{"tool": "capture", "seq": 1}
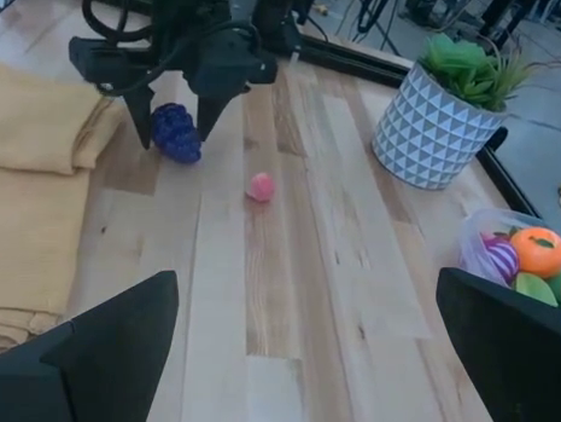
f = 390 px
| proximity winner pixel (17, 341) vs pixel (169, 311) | pixel (169, 311) |
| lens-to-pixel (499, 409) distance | 8.3 cm |
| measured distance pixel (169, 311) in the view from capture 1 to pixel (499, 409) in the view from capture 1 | 7.7 cm |
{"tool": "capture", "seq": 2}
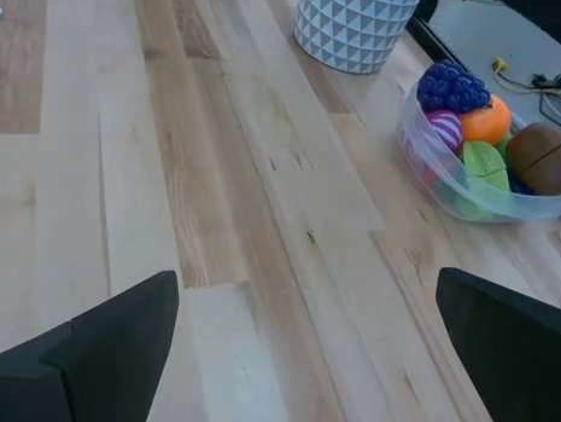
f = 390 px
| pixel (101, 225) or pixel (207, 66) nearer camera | pixel (101, 225) |
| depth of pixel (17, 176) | 26.6 cm |
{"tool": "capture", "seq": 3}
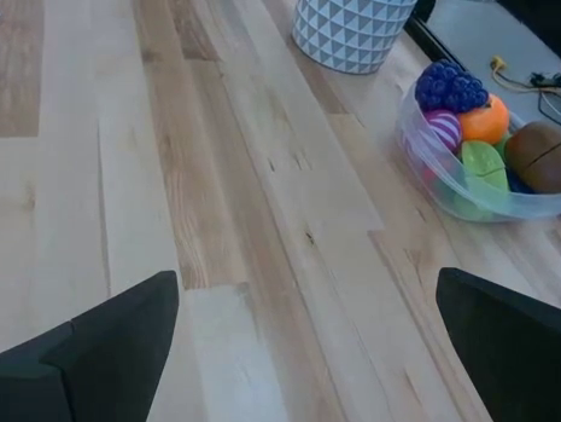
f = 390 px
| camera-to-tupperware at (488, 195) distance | 32.9 cm |
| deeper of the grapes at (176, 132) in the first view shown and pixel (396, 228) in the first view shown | pixel (396, 228) in the first view shown |
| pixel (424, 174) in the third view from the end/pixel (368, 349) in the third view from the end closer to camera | pixel (368, 349) in the third view from the end |
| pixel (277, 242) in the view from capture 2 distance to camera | 29.3 cm |
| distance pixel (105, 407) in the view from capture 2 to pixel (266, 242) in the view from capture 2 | 22.3 cm |
